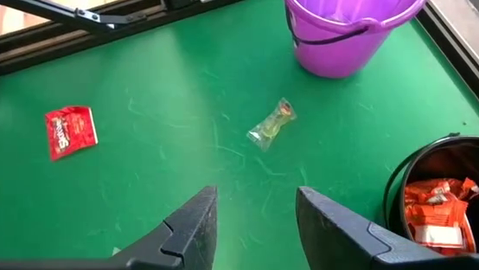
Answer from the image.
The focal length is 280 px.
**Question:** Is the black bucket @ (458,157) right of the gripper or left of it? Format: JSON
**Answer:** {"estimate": "right"}

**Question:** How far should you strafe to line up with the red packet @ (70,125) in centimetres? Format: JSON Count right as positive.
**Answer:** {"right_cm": -27.0}

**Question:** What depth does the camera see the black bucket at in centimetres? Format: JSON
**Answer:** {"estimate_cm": 28.4}

